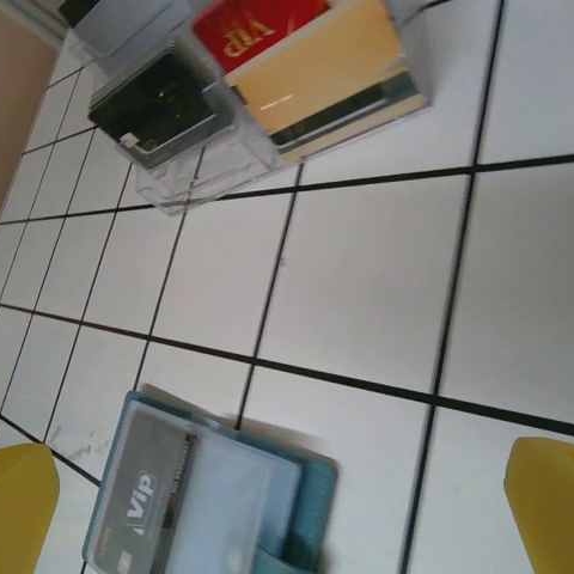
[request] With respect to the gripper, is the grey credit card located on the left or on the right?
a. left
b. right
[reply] a
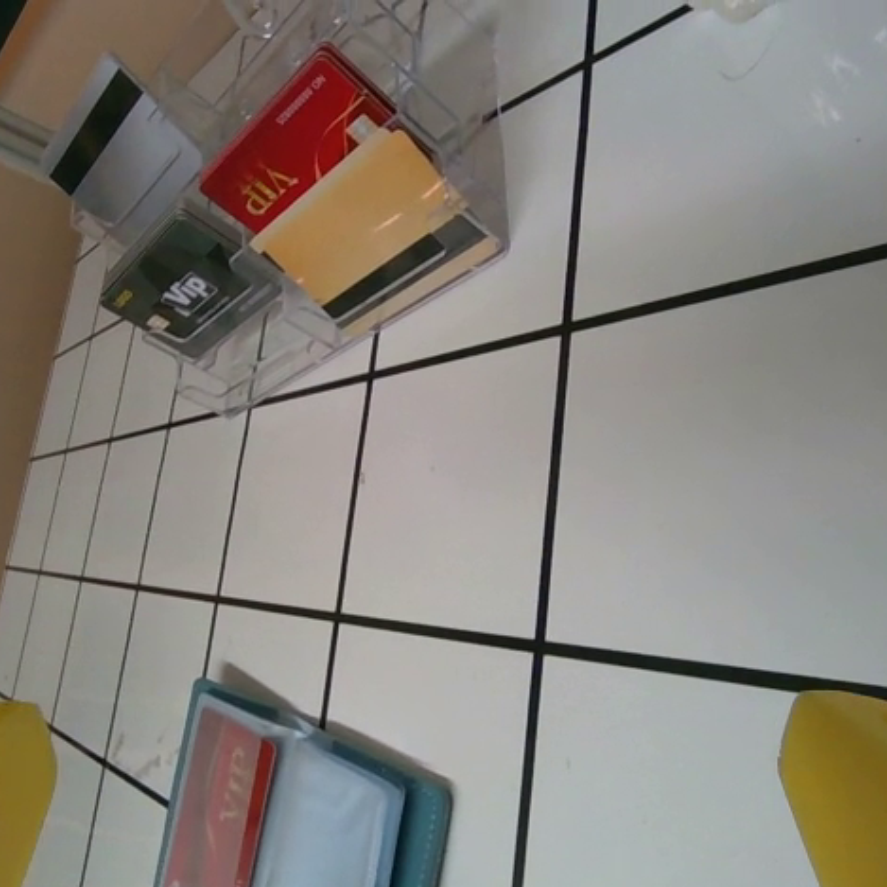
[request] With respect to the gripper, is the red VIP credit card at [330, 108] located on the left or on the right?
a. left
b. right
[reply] a
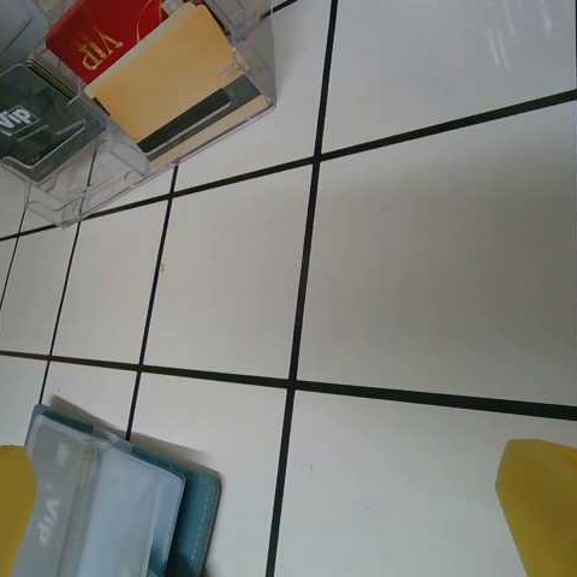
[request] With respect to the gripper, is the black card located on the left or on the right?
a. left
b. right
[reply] a
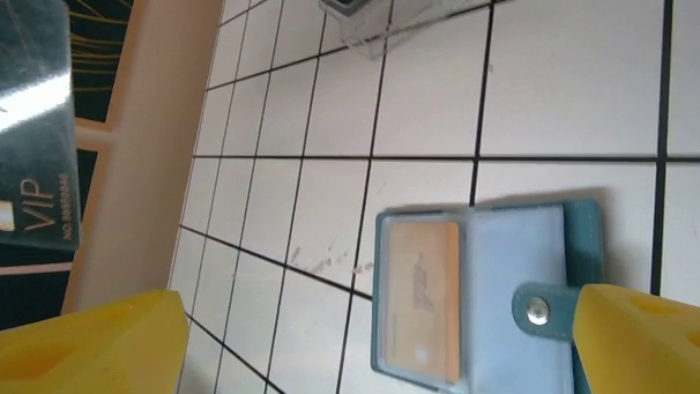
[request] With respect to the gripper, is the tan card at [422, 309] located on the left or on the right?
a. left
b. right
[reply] b
